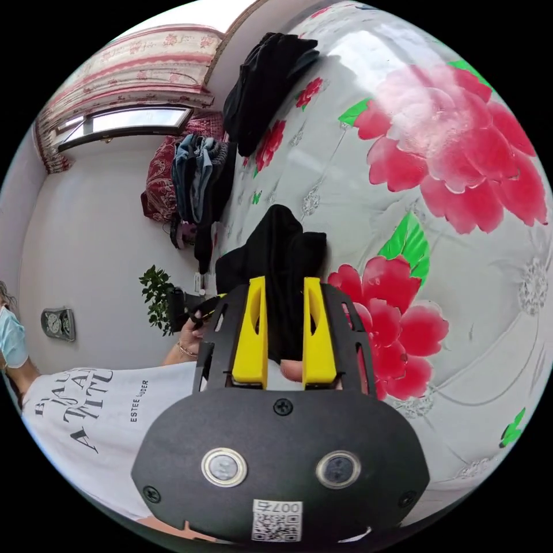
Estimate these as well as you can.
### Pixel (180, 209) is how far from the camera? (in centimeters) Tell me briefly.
66.0 cm.

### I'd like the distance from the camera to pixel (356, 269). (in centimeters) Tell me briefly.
About 14.9 cm.

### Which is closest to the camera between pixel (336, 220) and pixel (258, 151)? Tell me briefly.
pixel (336, 220)

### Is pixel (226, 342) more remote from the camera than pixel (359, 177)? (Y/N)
N

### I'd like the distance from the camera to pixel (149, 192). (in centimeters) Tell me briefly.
Roughly 95.0 cm.

